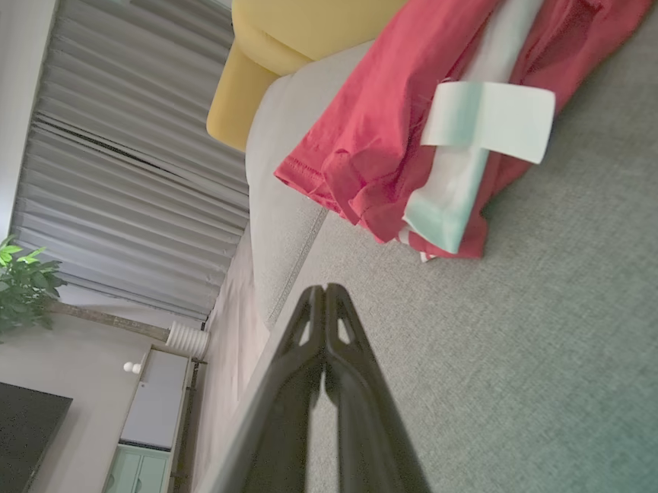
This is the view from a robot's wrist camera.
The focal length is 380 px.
**Between the surface at <85, 286> and the surface at <36, 423>, what's closest to the camera?**
The surface at <36, 423>.

**Between the surface at <133, 300> and the surface at <208, 384>, what's closest to the camera?**
The surface at <208, 384>.

**Between the surface at <402, 278> and the surface at <33, 170>, what's closest to the camera?**
The surface at <402, 278>.

**Under 2 m from the camera, the surface at <18, 69>? (yes/no)**
No.

**Measure the surface at <133, 300> to the surface at <36, 423>, straight line.**
1.78 m.

